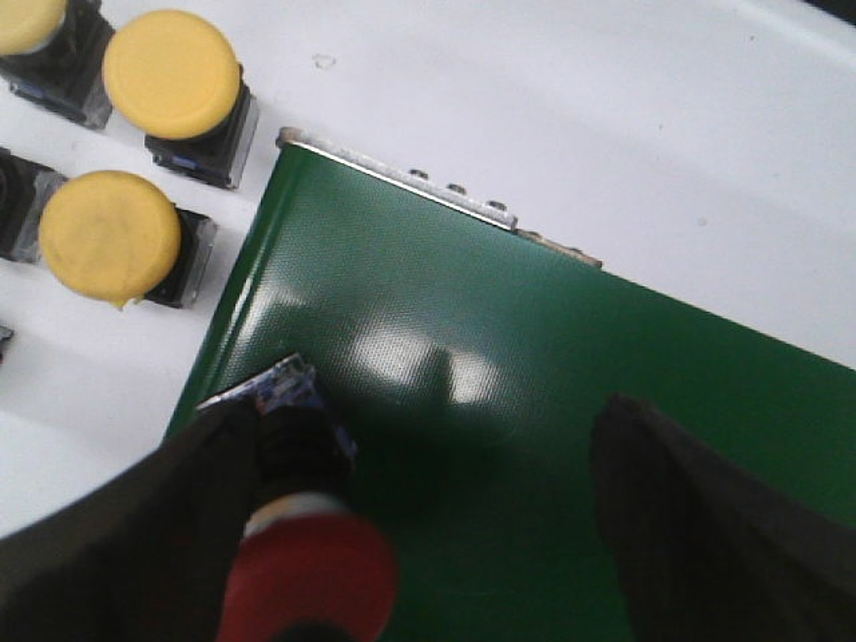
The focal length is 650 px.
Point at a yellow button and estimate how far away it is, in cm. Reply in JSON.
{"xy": [170, 67], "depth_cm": 19.6}
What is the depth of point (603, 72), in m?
0.296
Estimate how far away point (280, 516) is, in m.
0.139
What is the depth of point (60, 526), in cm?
7.3
